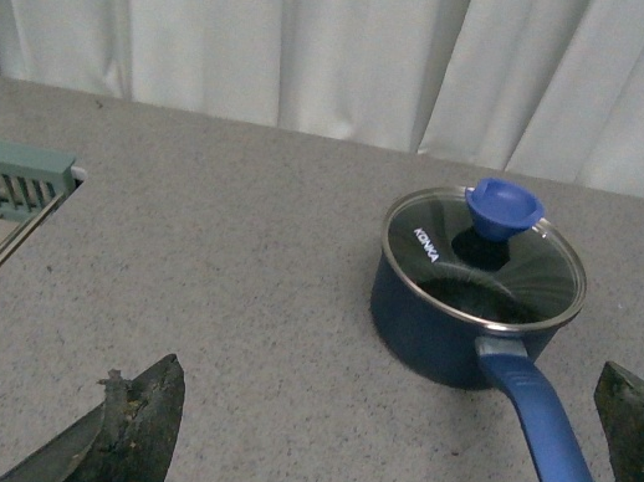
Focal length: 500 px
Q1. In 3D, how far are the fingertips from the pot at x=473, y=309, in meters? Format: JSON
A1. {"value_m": 0.258}

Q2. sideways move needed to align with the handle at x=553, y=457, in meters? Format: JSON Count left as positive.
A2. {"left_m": -0.100}

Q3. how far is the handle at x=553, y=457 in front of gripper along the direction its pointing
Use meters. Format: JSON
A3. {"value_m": 0.097}

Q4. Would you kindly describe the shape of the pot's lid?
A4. The pot's lid is round.

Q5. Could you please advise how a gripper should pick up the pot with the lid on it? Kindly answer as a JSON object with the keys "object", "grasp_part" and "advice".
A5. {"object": "pot with lid", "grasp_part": "long side handle", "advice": "Grip the handle firmly, lift slowly and keep the pot level so the lid does not slide off."}

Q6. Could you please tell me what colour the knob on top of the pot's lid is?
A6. The knob on the lid is bright blue.

